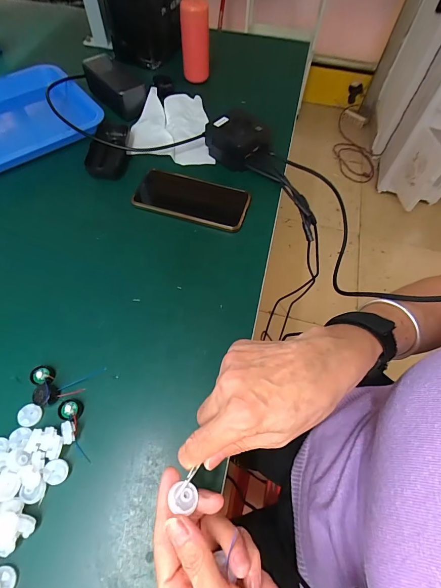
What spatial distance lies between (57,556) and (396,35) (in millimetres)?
2633

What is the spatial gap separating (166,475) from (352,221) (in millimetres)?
1602

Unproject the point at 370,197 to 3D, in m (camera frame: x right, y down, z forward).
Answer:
(0.825, -0.528, 1.719)

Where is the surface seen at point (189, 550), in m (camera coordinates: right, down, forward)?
(-0.020, 0.165, 0.202)

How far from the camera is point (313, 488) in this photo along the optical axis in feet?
1.17

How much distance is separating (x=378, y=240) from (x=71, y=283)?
59.41 inches

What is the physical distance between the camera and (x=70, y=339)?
36.5cm

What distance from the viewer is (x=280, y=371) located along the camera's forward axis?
22.4 cm

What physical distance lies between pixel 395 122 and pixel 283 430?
2018 mm

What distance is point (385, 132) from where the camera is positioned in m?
1.79

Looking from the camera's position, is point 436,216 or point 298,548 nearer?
point 298,548

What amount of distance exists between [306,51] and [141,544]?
1.06 metres

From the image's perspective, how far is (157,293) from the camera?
15.58 inches

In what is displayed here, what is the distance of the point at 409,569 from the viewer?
7.21 inches

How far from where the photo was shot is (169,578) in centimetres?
20.9

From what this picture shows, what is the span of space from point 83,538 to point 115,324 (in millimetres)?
202

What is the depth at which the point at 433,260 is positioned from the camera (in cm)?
152.3

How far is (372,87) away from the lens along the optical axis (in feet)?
6.63

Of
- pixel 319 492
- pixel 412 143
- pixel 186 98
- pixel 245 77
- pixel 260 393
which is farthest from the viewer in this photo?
pixel 412 143

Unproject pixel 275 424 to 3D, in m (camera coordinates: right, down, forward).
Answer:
(0.037, 0.087, 0.211)

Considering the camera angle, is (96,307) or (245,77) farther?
(245,77)

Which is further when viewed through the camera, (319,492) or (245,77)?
(245,77)

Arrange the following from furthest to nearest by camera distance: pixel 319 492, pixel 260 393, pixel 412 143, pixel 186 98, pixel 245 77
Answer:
1. pixel 412 143
2. pixel 245 77
3. pixel 186 98
4. pixel 319 492
5. pixel 260 393
